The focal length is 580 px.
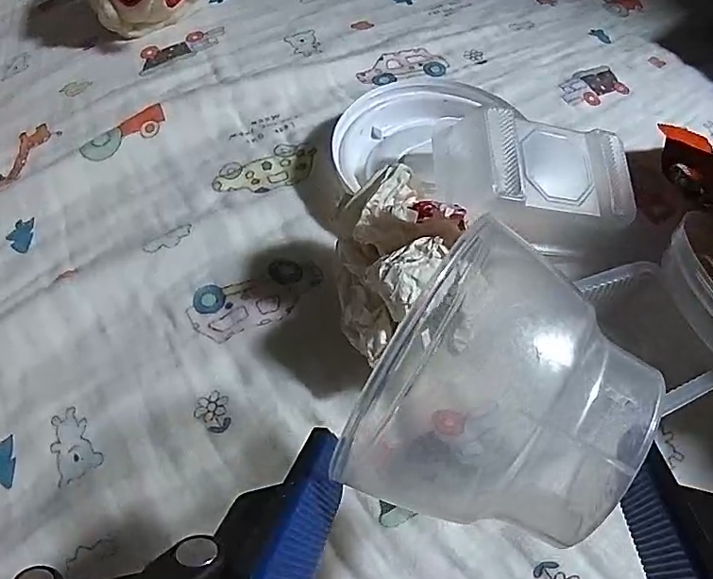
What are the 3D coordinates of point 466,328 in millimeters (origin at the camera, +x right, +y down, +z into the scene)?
(20, 7, 103)

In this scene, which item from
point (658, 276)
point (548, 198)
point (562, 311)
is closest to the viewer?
point (562, 311)

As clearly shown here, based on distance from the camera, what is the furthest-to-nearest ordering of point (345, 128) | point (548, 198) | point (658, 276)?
point (345, 128)
point (658, 276)
point (548, 198)

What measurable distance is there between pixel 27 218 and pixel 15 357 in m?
0.074

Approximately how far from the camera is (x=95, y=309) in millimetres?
218

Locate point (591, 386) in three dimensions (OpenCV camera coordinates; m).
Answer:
(0.043, 0.018, 0.100)

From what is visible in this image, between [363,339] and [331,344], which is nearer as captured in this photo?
[363,339]

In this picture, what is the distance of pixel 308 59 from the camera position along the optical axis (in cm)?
31.8

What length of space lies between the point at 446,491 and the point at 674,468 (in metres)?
0.131

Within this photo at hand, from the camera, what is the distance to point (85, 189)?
0.253m

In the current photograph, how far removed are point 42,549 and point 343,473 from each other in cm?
13.4

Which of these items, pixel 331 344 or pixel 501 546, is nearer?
pixel 501 546

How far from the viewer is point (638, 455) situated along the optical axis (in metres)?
0.095

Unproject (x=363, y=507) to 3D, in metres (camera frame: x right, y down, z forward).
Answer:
(0.000, 0.070, 0.179)

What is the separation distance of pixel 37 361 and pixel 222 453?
86mm

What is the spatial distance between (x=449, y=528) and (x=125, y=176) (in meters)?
0.207

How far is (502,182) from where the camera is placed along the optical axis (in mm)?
209

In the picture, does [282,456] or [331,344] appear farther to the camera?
[331,344]

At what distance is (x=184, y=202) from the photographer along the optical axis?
0.823 feet

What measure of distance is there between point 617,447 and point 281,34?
31.6 cm

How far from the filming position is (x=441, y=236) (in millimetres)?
182

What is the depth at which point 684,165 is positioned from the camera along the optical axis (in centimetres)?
24.5

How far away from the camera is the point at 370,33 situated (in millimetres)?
336
